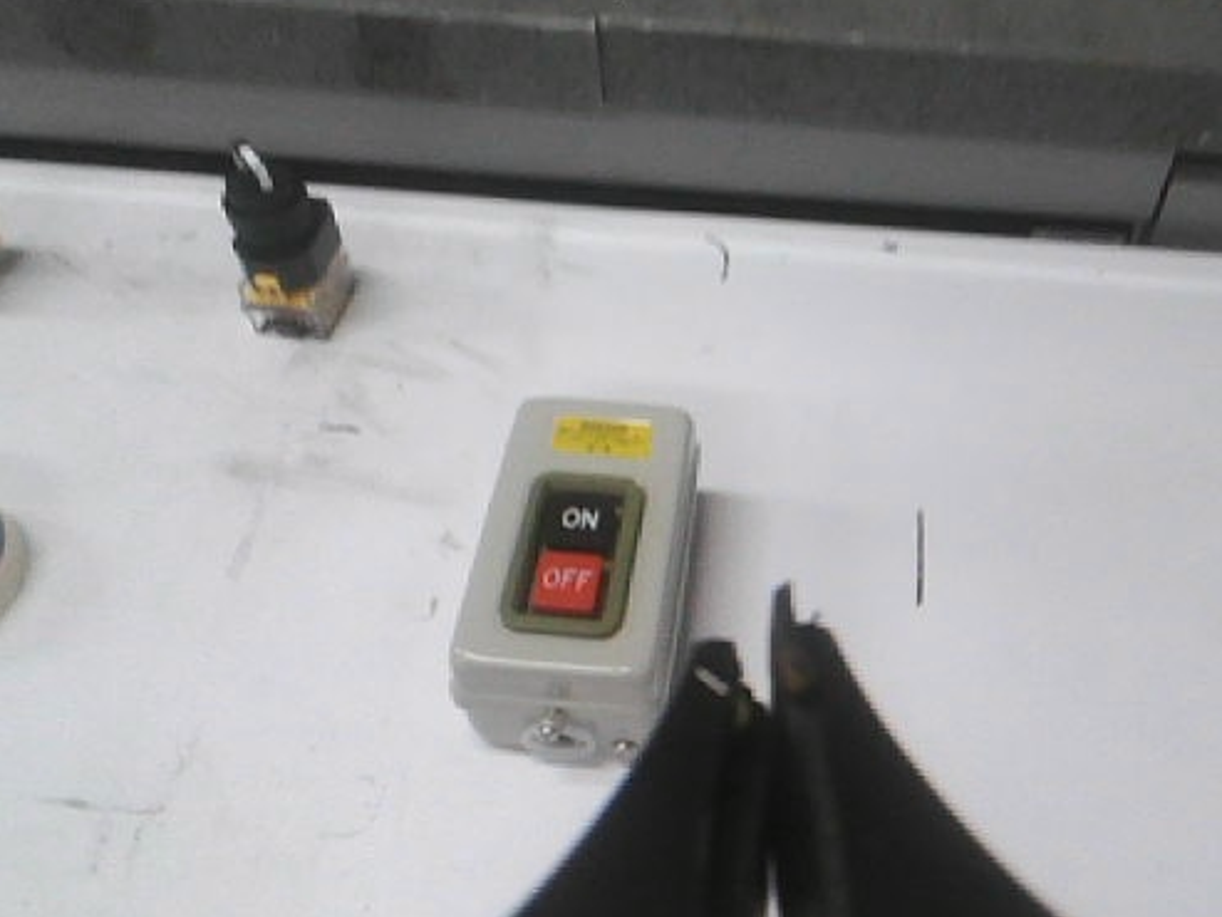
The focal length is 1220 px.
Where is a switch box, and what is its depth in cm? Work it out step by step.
Pixel: (573, 576)
Opposite edges: (554, 760), (591, 402)
Span in the image = √((591 − 554)² + (760 − 402)²) = 360 px
Actual span ≈ 10.5 cm
Depth = focal length × actual span / span in the image = 1220 × 10.5 / 360 = 35.6 cm
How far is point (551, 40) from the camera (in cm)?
44.8
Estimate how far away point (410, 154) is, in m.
0.52
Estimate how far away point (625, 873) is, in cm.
7.3
